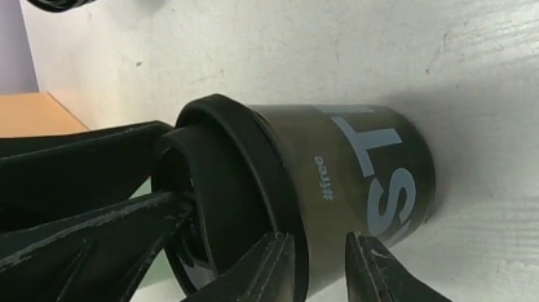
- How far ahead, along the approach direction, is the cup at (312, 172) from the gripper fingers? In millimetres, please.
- 22 millimetres
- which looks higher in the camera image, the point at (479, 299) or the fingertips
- the fingertips
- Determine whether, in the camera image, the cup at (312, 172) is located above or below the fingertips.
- above
